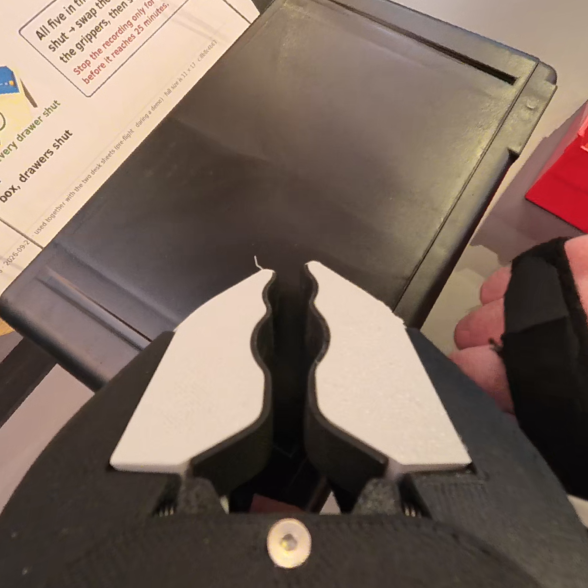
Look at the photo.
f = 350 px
From the printed sheet at pixel 22,62 to the black cabinet at pixel 326,152 it is 6.7 inches.
The printed sheet at pixel 22,62 is at a depth of 7.4 inches.
In this image, the depth of the black cabinet at pixel 326,152 is roughly 6.8 inches.
The distance between the lens and pixel 6,255 is 7.6 inches.
From where the picture was taken, pixel 361,337 is about 3.6 inches away.
Looking at pixel 245,390 and pixel 584,338, the one further back is pixel 584,338.
